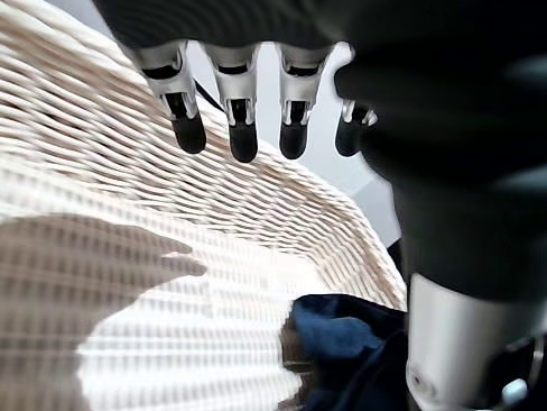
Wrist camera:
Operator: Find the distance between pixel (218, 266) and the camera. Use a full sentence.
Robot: Pixel (218, 266) is at a depth of 0.236 meters.
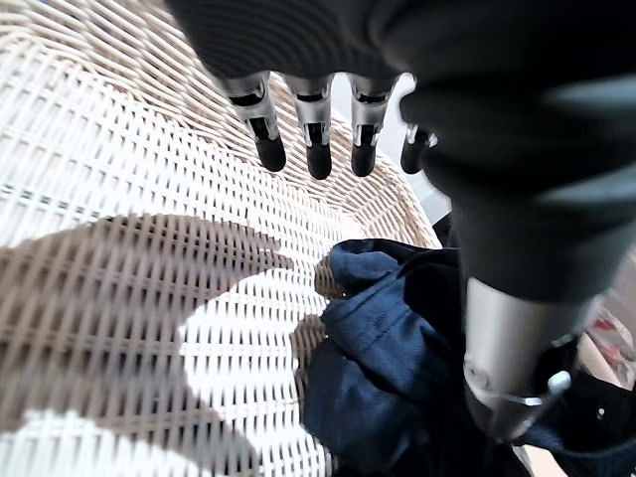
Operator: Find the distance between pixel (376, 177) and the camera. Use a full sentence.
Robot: Pixel (376, 177) is at a depth of 0.310 meters.
